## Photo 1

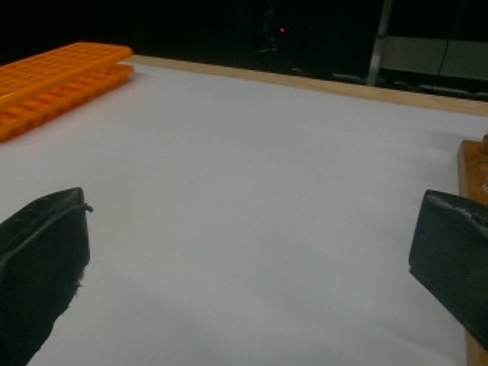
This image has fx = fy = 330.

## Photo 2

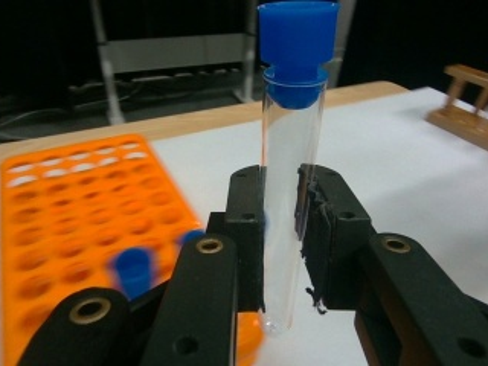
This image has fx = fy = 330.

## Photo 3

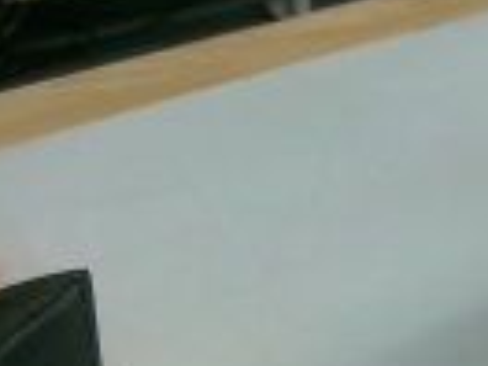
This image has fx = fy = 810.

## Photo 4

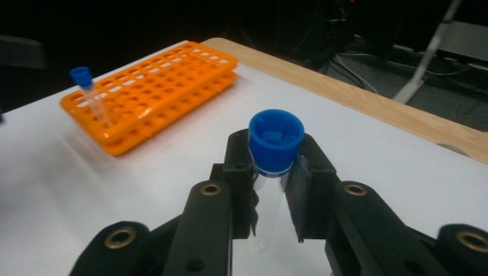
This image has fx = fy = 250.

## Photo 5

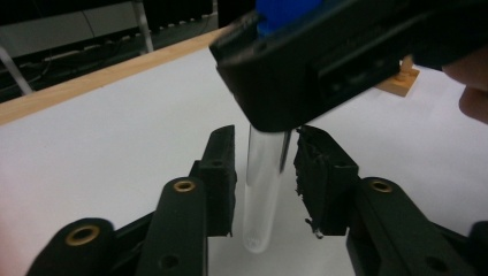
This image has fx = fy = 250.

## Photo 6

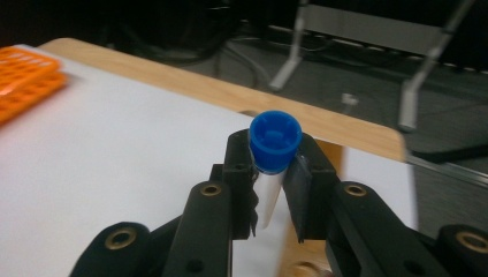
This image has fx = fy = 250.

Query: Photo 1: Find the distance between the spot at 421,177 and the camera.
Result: 29.1 centimetres
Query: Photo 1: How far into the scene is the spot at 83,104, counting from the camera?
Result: 43.8 centimetres
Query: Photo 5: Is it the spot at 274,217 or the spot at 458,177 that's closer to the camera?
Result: the spot at 274,217
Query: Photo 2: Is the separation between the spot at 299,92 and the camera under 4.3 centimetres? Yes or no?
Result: no
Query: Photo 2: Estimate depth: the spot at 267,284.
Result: 9.4 centimetres
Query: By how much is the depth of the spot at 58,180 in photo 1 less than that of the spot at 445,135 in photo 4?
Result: 6.9 centimetres
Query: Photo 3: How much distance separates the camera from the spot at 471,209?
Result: 33.9 centimetres
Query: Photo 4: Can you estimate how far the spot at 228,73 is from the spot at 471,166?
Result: 35.1 centimetres
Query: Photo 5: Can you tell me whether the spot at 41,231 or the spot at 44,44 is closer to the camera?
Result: the spot at 41,231
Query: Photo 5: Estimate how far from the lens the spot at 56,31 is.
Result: 136.2 centimetres
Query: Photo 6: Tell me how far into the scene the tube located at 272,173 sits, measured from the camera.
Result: 8.8 centimetres
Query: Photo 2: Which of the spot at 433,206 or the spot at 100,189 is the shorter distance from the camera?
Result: the spot at 100,189
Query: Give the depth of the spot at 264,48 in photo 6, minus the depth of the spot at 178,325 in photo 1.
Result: 171.3 centimetres
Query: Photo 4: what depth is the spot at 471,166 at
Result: 29.8 centimetres
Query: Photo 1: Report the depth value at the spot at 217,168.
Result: 30.6 centimetres
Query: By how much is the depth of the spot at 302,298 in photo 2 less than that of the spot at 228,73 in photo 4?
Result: 16.5 centimetres
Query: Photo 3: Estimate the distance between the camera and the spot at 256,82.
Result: 44.9 centimetres
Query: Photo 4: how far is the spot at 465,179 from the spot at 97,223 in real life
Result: 40.9 centimetres
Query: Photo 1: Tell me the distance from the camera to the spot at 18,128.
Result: 36.6 centimetres
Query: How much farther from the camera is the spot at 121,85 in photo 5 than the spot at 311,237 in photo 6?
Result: 28.4 centimetres
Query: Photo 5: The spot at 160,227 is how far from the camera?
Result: 5.7 centimetres
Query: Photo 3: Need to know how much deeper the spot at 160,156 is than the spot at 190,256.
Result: 6.5 centimetres
